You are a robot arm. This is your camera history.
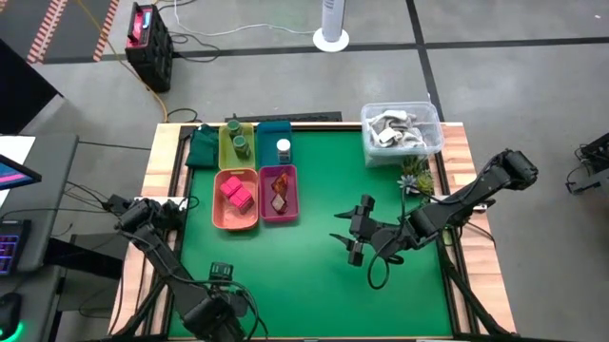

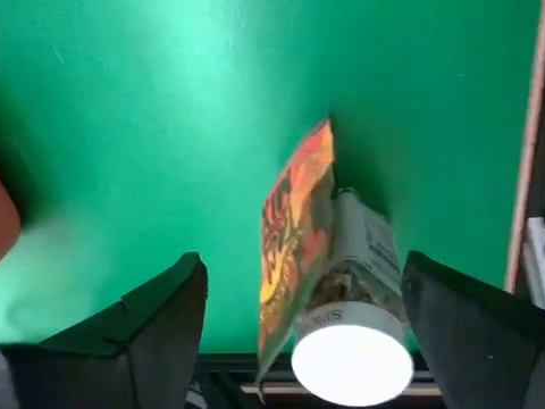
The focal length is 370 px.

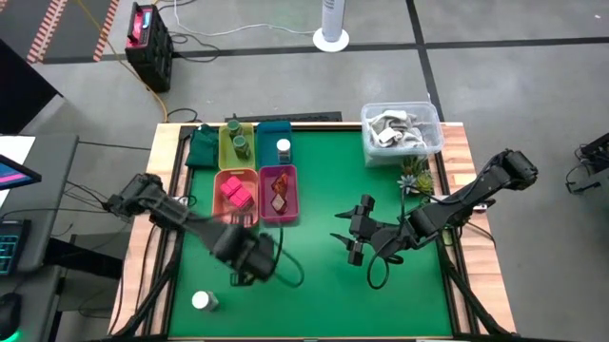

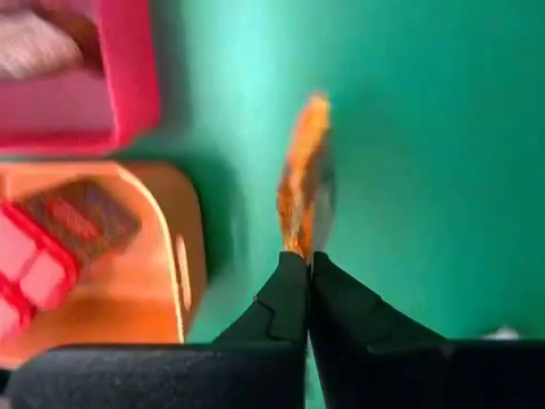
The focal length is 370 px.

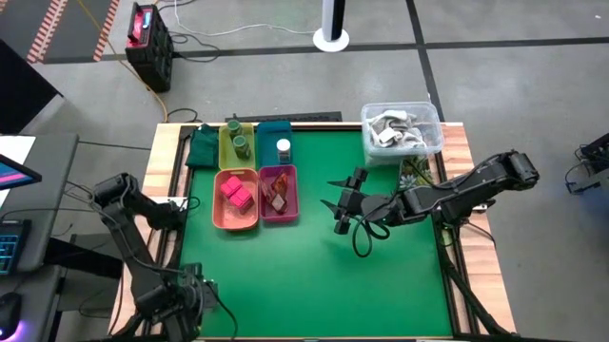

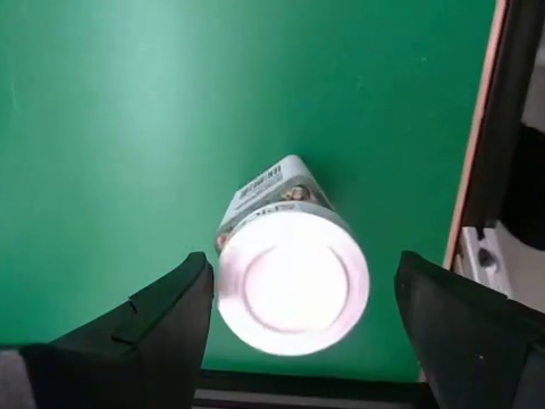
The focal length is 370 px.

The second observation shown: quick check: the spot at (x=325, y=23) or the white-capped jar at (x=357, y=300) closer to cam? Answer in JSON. {"answer": "white-capped jar at (x=357, y=300)"}
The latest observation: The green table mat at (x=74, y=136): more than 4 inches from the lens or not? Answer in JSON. {"answer": true}
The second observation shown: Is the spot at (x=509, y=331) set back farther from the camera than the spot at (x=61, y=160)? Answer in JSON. {"answer": false}
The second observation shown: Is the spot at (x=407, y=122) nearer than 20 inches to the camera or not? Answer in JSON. {"answer": true}
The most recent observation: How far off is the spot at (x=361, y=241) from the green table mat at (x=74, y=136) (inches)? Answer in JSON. {"answer_in": 6.8}
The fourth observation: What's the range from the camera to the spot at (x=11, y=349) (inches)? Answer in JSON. {"answer_in": 10.3}
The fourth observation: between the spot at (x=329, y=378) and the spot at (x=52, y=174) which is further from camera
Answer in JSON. {"answer": "spot at (x=52, y=174)"}
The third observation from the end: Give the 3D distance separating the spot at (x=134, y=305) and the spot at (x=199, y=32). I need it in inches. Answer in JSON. {"answer_in": 8.6}
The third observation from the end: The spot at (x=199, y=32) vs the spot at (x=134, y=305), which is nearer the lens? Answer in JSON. {"answer": "spot at (x=199, y=32)"}
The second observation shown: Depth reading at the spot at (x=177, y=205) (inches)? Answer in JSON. {"answer_in": 9.5}
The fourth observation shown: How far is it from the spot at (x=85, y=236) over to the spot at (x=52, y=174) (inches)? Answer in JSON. {"answer_in": 3.5}
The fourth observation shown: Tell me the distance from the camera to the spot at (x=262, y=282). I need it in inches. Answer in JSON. {"answer_in": 11.6}
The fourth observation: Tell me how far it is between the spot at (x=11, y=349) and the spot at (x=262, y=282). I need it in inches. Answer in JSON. {"answer_in": 7.4}
